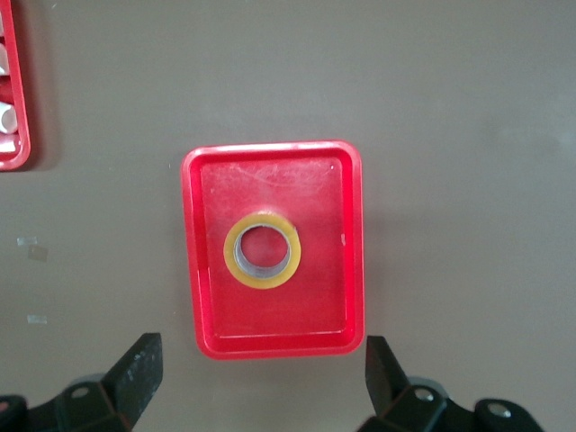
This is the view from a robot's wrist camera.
Before I do anything, I need to know how wide the tape located at <255, 276> is. I need it in millimetres.
112 mm.
how far away is the tape located at <255, 276> from the camera in this shot
I need it in millimetres.
519 mm.
